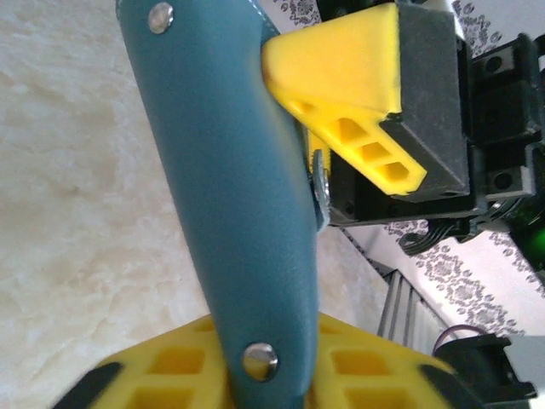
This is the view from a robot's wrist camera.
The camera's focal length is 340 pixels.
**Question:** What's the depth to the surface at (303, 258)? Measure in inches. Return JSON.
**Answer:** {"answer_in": 2.4}

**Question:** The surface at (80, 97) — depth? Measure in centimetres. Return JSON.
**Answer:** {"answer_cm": 38.4}

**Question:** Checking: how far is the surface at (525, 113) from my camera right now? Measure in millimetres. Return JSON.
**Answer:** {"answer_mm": 112}

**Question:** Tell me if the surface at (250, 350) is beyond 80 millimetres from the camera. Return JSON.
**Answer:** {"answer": false}

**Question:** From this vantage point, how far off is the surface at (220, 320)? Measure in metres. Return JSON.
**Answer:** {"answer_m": 0.061}

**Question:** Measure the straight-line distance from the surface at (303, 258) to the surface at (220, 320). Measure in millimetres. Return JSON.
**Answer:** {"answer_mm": 19}

